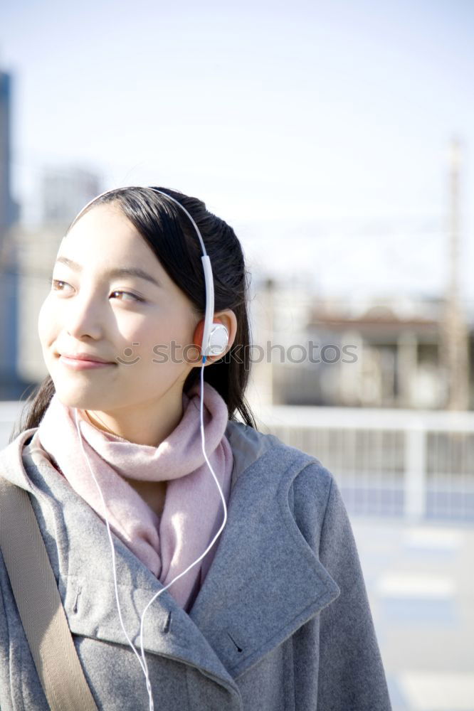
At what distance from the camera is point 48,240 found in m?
17.1

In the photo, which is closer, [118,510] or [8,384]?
[118,510]

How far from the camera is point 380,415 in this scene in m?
7.16

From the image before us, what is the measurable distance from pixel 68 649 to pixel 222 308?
74cm

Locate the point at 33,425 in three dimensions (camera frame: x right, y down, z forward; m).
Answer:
(-0.48, 0.17, 1.57)

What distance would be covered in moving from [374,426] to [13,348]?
17.5m

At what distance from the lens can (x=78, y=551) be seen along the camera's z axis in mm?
1268

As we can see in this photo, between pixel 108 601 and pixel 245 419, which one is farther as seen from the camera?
pixel 245 419

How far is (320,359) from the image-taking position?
8.65 feet

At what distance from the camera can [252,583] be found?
1.35 metres

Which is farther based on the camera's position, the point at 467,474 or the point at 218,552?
the point at 467,474

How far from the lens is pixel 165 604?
49.0 inches

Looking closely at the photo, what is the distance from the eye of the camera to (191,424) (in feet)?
4.76

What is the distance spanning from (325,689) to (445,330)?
16.1m

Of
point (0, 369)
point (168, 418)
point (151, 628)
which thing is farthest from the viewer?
point (0, 369)

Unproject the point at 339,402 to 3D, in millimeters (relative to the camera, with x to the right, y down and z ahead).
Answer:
(3778, 1724, 24531)

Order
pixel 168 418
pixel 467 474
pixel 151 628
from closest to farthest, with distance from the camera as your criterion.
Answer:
pixel 151 628 → pixel 168 418 → pixel 467 474

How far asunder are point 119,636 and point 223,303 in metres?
0.70

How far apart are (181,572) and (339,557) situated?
0.41 metres

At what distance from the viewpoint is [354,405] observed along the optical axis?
23.6 metres

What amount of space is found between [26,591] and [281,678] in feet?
1.89

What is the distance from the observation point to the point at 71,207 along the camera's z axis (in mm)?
16422

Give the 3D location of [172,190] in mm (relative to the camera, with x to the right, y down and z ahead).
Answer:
(-138, -354, 1426)
